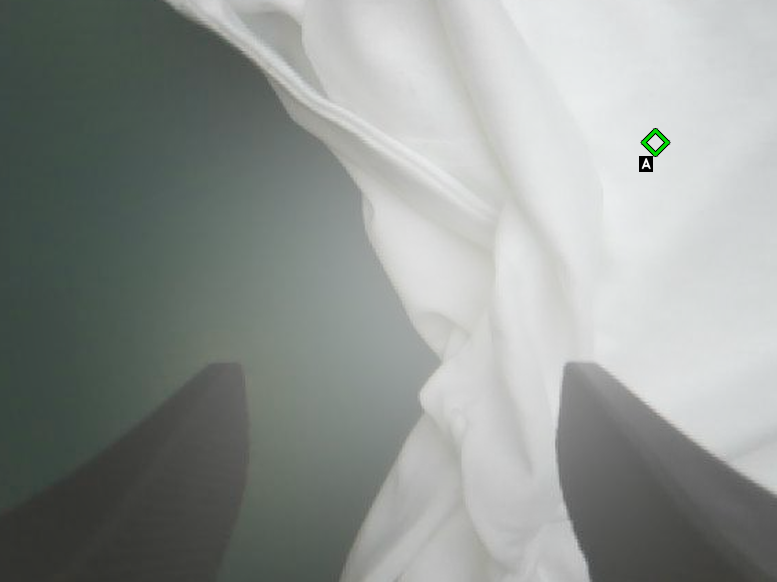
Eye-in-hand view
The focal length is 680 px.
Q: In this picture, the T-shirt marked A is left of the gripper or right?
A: Looks like right.
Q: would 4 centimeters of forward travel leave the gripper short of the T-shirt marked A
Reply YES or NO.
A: YES.
